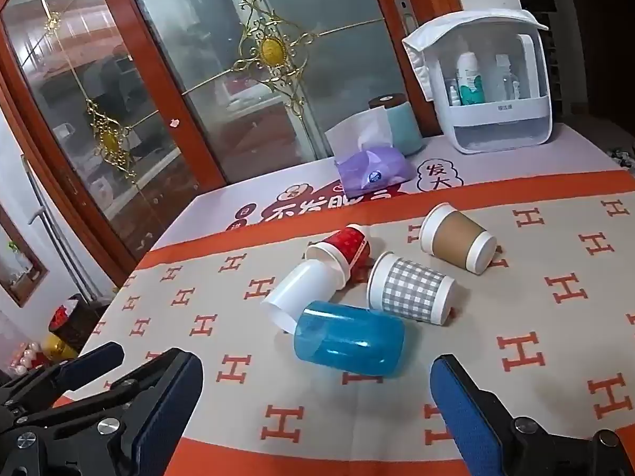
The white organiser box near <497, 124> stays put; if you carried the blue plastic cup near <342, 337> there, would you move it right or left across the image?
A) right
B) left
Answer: A
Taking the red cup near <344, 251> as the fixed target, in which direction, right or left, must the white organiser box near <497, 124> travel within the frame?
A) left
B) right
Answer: A
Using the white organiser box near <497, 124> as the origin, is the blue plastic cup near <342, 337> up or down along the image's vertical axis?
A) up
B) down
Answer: B
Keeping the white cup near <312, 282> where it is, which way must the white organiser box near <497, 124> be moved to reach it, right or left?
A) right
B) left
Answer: B
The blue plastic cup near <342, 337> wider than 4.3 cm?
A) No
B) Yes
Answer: B
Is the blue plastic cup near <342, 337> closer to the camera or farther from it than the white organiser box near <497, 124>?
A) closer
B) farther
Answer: A
